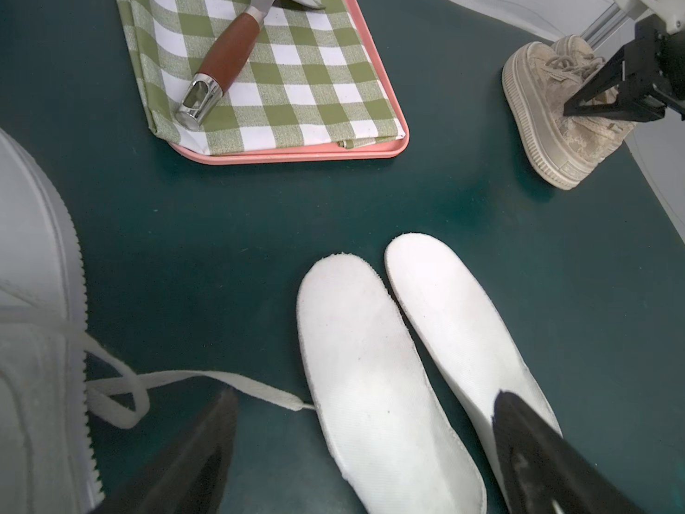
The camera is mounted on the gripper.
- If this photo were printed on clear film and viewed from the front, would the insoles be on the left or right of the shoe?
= left
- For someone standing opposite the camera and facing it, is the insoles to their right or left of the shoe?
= right
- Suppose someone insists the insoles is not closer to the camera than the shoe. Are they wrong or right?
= wrong
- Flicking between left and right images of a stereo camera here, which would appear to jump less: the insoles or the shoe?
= the shoe
